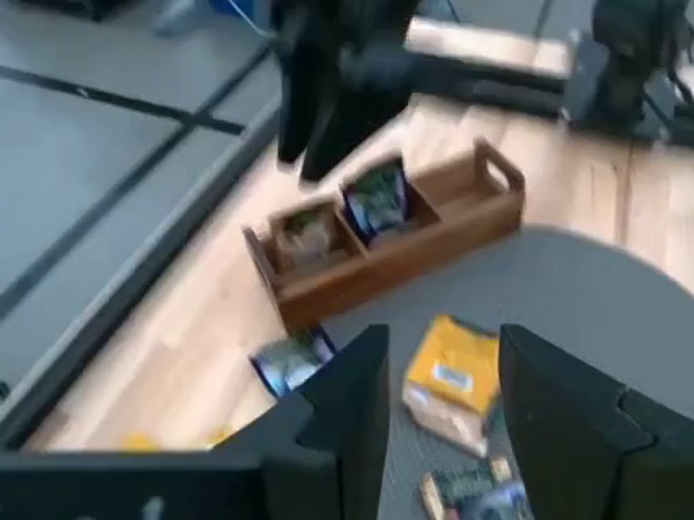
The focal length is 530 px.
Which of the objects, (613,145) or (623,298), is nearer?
(623,298)

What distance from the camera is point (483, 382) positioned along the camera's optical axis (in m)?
0.393

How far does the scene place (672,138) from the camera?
0.555m

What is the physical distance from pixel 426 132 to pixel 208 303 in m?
0.314

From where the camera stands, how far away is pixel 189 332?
462mm

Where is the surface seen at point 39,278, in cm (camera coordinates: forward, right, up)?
(165.5, -90.9, -5.6)

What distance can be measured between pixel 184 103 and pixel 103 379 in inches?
77.52

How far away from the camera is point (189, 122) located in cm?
211.4

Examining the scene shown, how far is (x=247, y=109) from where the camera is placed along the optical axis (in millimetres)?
2145

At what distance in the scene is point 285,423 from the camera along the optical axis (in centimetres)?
6.6

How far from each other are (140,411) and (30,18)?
305.5 cm

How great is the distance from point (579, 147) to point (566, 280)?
0.650 feet

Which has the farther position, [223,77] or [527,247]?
[223,77]

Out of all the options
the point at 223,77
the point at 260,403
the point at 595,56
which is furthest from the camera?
the point at 223,77

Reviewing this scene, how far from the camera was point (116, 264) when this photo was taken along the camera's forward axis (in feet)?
5.461

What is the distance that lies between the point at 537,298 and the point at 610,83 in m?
0.278

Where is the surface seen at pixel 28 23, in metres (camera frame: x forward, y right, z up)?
(2.740, -1.561, 1.167)

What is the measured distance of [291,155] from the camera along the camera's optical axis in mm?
340

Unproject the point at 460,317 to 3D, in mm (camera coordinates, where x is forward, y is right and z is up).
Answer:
(443, 98, -49)

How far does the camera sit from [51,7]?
2839 mm

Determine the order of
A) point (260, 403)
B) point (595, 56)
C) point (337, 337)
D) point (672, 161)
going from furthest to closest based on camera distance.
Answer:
point (595, 56), point (672, 161), point (337, 337), point (260, 403)

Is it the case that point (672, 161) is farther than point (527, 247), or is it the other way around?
point (672, 161)

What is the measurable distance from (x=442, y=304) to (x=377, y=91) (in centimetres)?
21.9
